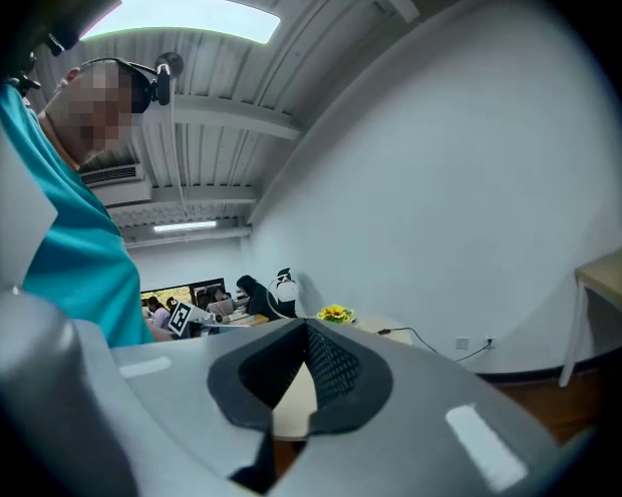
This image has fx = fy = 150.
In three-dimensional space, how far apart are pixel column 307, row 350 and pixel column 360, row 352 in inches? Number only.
2.1
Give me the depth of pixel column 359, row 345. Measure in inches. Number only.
2.9
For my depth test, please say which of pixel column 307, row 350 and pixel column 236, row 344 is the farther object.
pixel column 307, row 350
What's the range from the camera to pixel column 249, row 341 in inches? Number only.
2.9
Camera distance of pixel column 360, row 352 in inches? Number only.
2.6
